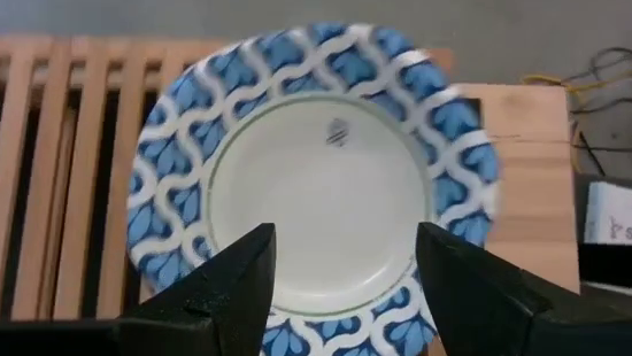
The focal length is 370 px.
In this image, which is closer: the surface at (x=70, y=49) or the surface at (x=326, y=66)?
Answer:
The surface at (x=326, y=66)
What's the depth to the surface at (x=453, y=301) (m)? No need to be exact.
Answer:
0.08 metres
Estimate depth: the surface at (x=294, y=191). I need it in m. No need to be exact.
Answer:
0.22 metres
